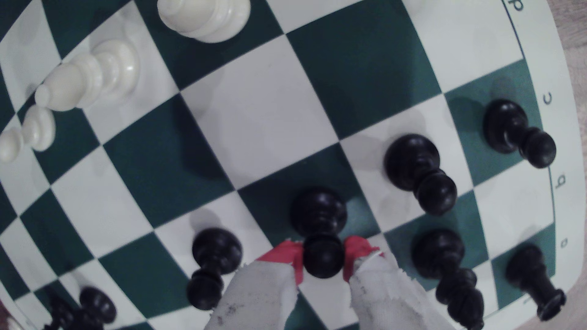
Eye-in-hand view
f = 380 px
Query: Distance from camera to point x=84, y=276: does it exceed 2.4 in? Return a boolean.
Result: true
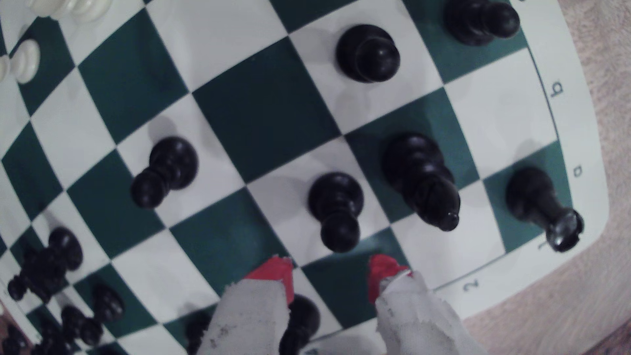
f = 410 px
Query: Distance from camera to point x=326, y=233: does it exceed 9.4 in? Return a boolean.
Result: false
